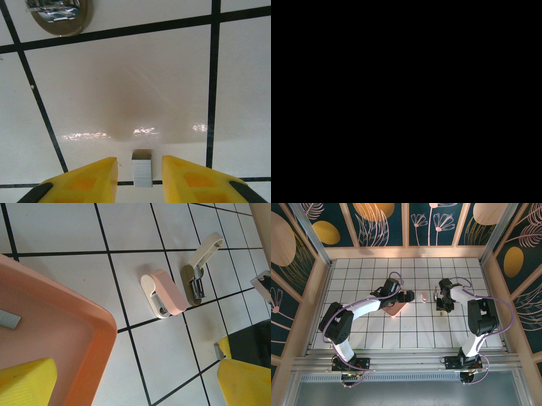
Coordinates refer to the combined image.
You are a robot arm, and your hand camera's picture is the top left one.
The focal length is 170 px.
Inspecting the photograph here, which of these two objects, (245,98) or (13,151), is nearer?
(245,98)

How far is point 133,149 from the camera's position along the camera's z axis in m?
0.109

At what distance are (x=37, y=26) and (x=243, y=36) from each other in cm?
10.0

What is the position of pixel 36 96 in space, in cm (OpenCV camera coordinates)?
(-5.9, -0.4, 9.9)

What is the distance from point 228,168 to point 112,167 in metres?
0.079

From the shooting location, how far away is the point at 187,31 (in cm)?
7.9

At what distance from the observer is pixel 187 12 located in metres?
0.076

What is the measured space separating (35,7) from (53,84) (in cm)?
4.0

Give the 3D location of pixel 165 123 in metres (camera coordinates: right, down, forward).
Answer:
(0.018, 0.012, 0.099)

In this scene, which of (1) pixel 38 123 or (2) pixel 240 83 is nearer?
(2) pixel 240 83

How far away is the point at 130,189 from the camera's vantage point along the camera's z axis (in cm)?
12.3

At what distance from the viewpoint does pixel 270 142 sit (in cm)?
9.8

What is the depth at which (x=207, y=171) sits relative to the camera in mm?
70

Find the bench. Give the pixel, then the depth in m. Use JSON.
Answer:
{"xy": [127, 84], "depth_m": 0.092}

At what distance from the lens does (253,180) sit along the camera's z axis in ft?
0.363

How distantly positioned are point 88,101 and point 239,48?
8.4 cm

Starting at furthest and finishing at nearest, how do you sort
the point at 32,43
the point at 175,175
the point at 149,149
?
the point at 149,149 > the point at 32,43 > the point at 175,175

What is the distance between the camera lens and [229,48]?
0.262ft
